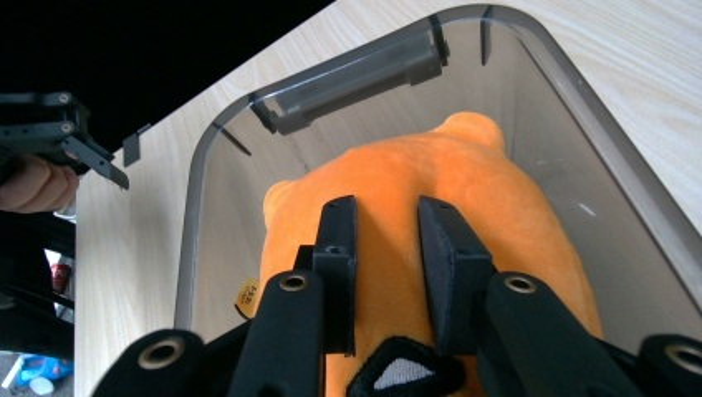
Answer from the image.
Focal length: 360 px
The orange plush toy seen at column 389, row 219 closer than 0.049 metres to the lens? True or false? False
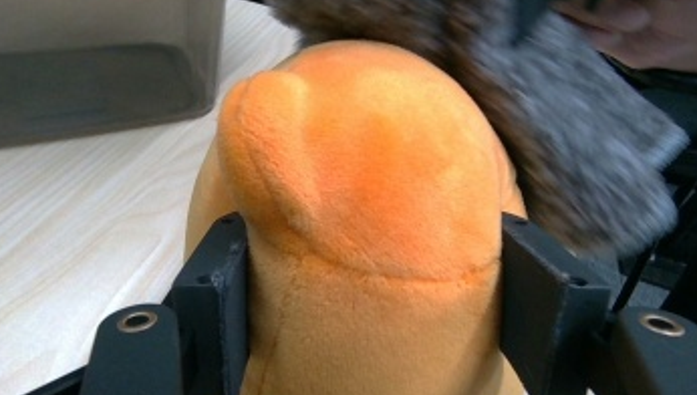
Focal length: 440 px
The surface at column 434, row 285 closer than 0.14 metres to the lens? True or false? True
